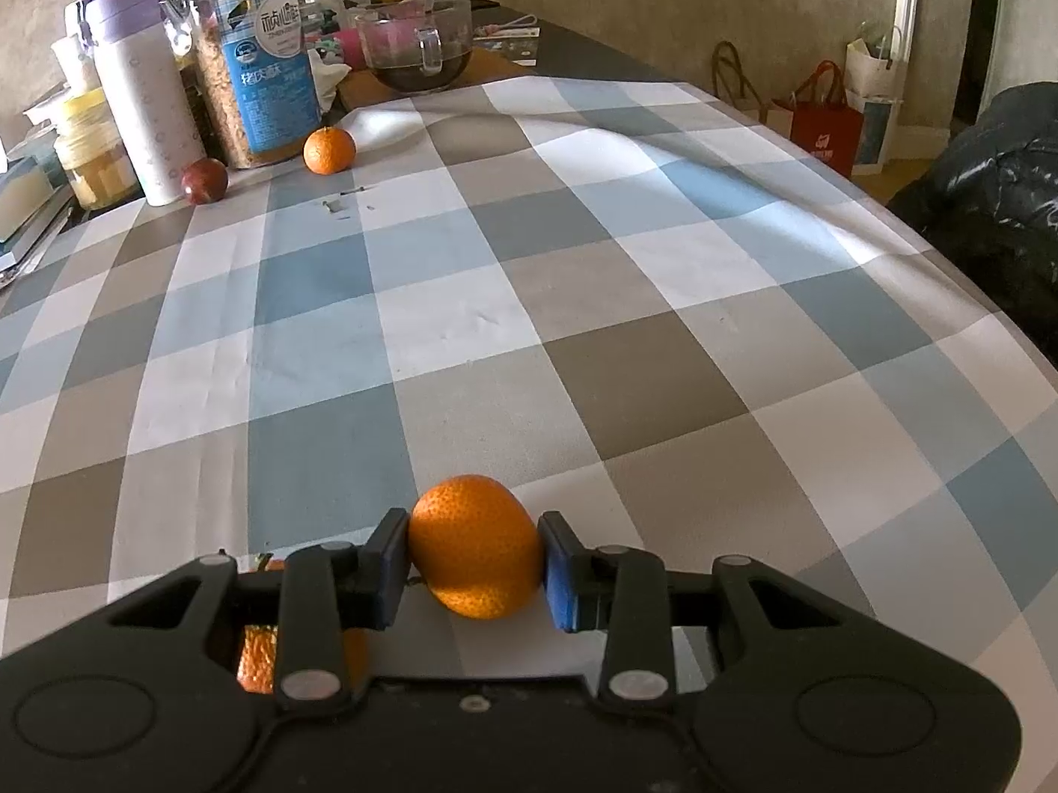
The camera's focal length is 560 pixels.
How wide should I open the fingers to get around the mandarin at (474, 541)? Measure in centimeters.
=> 2.8 cm
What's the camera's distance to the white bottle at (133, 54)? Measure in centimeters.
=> 30.0 cm
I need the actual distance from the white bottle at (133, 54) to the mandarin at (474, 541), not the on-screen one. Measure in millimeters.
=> 419 mm
